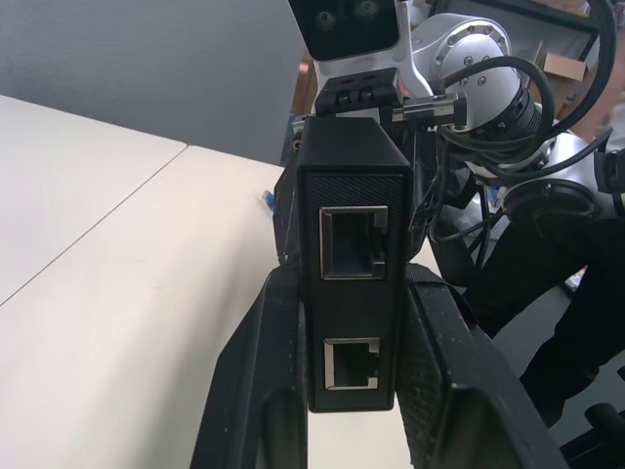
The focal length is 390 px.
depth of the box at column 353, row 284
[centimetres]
7.5 centimetres.

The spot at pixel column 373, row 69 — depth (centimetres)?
16.9 centimetres.

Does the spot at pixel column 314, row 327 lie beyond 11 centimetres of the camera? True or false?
False.

